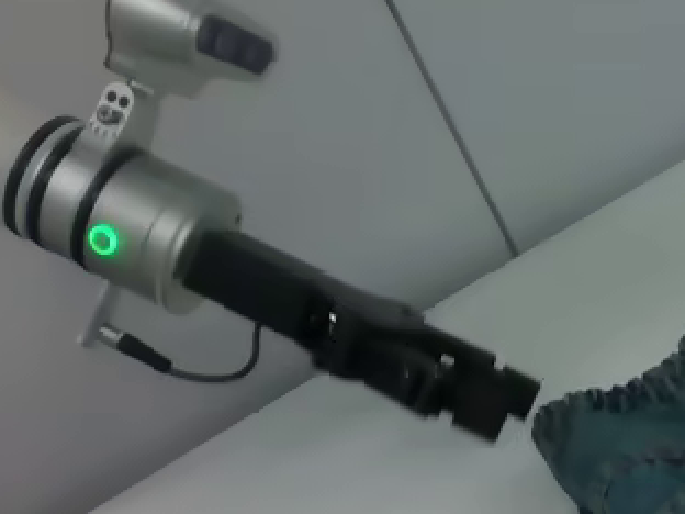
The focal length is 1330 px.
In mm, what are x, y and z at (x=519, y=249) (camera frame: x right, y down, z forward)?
(120, -5, 895)

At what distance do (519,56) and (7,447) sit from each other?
0.41m

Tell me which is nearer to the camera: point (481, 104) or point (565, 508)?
point (565, 508)

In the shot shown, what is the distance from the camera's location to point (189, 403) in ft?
2.89

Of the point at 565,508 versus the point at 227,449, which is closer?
the point at 565,508

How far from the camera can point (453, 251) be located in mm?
884

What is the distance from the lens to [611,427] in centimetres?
57.5

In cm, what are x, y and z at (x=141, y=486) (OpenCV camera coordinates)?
(-12.6, 14.5, 85.8)

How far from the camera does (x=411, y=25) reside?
32.63 inches

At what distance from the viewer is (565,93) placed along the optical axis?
866 millimetres

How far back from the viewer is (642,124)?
2.903 ft

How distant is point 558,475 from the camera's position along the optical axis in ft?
1.89

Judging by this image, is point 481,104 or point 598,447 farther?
point 481,104

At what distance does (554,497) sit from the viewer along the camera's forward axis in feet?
1.92

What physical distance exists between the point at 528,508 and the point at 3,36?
40.9 cm

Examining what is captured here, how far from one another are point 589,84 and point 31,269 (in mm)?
373

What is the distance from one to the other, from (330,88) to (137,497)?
0.919 feet

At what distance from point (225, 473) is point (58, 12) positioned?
0.29 m

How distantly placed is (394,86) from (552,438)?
315 mm

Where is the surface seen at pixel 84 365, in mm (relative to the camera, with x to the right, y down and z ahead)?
(-162, 68, 858)

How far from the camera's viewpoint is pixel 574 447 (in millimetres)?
576
